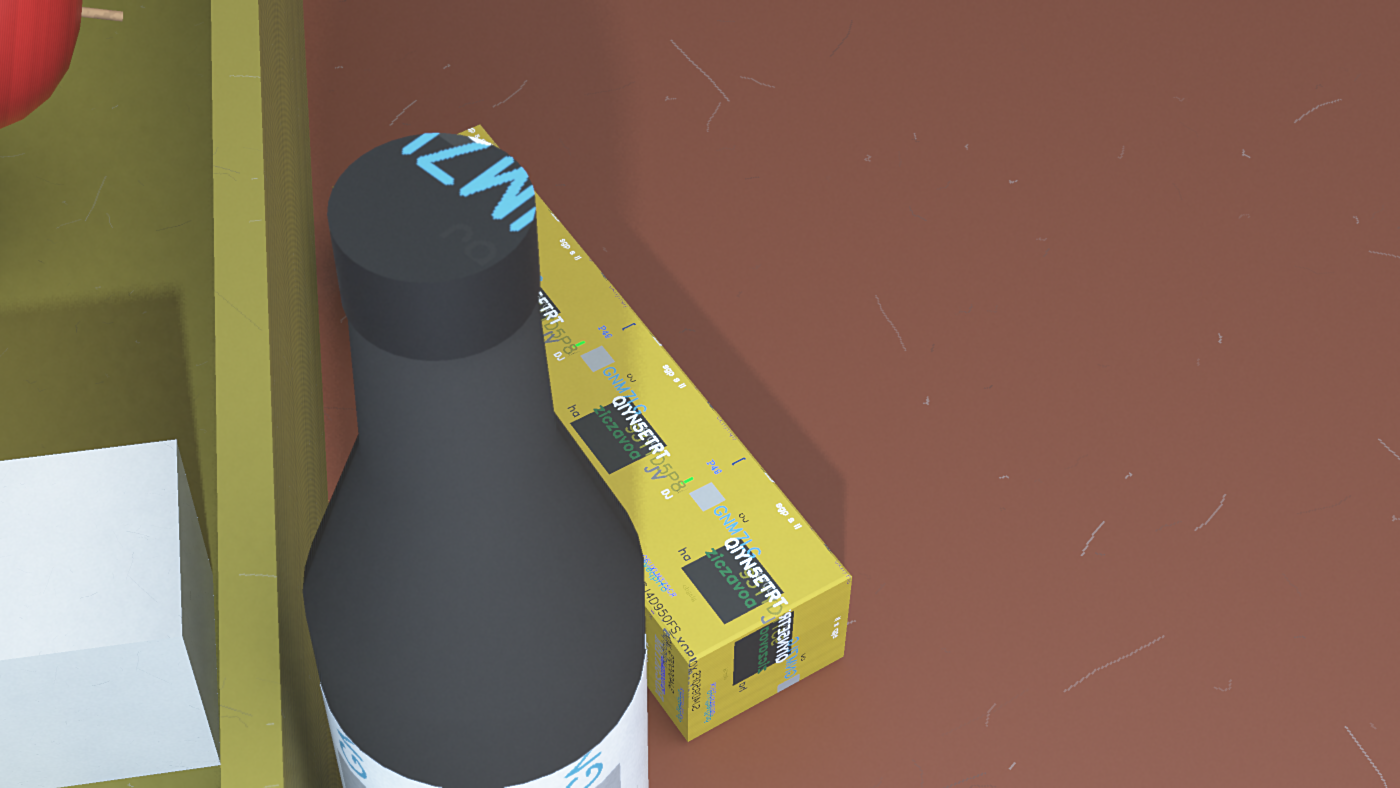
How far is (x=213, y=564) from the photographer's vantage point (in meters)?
0.567

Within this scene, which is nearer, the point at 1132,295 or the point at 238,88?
the point at 238,88

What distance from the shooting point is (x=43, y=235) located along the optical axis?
0.637 metres

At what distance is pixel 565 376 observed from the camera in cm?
56.4

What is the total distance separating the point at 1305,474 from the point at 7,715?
0.326 m

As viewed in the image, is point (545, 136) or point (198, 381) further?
point (545, 136)

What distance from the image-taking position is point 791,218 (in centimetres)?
64.8

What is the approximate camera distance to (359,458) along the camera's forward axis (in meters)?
0.370

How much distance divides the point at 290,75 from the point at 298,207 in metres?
0.044

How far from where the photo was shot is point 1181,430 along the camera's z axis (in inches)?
23.64

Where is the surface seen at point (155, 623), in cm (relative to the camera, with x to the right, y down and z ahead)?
(-11.7, 4.9, 49.1)

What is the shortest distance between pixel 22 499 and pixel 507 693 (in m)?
0.179

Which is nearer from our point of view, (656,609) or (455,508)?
(455,508)

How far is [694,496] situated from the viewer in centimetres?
54.1

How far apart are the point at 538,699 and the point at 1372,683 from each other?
0.833 ft

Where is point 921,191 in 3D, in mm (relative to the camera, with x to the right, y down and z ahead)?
(64, -58, 655)

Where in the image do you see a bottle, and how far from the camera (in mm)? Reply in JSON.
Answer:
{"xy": [466, 504], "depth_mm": 360}

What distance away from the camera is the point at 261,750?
1.311 feet
